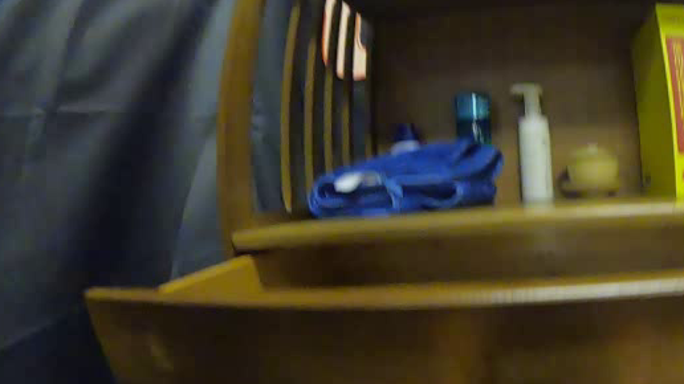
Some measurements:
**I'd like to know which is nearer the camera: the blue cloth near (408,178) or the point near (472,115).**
The blue cloth, it seems.

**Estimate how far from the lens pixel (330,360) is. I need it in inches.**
Somewhere near 6.7 inches.

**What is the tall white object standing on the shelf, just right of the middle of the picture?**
Bottle

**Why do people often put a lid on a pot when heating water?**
A lid keeps the heat in, so the water boils sooner.

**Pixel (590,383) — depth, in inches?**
The depth is 4.8 inches.

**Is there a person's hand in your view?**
No, there isn't.

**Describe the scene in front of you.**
A wooden piece of furniture has a shelf holding a folded blue cloth, a white pump bottle, a few small containers and a yellow box. Below the shelf, what looks like a drawer is pulled open. Dark grey-blue fabric hangs on the left, and the picture is rather blurry.

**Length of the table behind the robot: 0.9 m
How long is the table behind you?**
0.9 m

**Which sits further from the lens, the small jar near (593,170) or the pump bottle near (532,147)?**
The pump bottle, by depth.

